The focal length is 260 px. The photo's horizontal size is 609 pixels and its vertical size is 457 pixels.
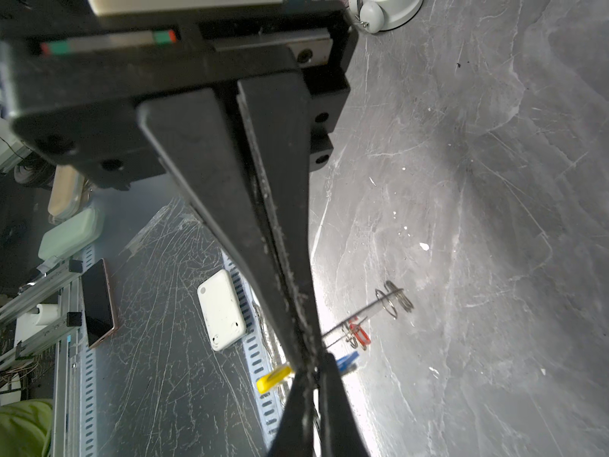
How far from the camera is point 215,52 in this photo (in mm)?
70

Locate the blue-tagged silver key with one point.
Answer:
(346, 362)

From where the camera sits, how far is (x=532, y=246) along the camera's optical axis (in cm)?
30.9

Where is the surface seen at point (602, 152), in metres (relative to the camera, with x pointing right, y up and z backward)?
(0.375, 0.090, -0.302)

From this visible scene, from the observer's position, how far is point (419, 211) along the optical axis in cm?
37.3

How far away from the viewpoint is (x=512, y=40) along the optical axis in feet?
1.245

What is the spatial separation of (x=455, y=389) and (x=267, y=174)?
0.360 meters

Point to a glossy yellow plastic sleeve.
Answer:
(274, 379)

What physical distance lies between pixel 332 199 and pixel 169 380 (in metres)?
0.408

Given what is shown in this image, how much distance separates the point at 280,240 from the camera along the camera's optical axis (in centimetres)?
7.5

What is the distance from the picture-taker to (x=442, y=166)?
375mm

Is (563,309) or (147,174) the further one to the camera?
(563,309)

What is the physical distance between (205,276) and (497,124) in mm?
533

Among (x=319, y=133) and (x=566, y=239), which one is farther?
(x=566, y=239)

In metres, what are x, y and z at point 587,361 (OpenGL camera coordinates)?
(0.304, -0.135, -0.266)

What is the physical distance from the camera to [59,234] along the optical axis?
639mm

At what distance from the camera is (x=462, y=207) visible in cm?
35.1

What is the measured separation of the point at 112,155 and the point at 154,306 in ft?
1.722

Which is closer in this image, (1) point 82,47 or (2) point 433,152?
(1) point 82,47
